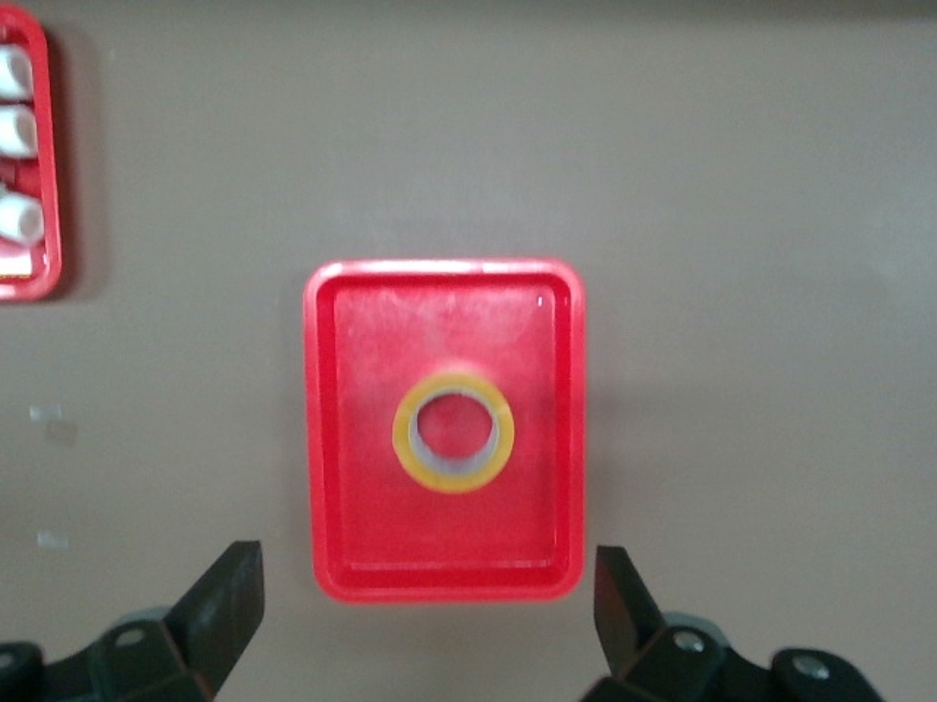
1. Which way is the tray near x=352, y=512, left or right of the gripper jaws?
left
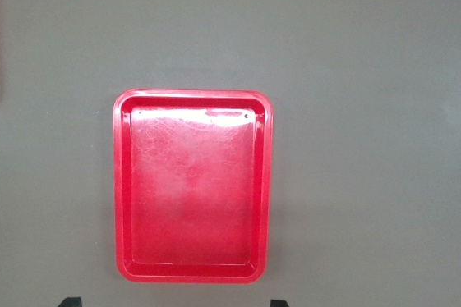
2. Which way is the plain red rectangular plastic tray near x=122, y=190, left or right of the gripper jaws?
left
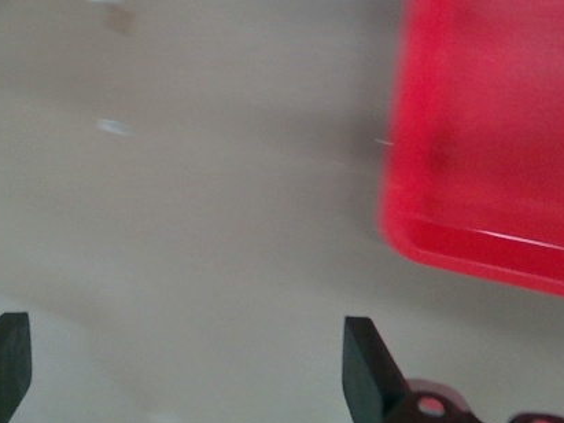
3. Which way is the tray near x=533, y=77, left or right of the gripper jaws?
right
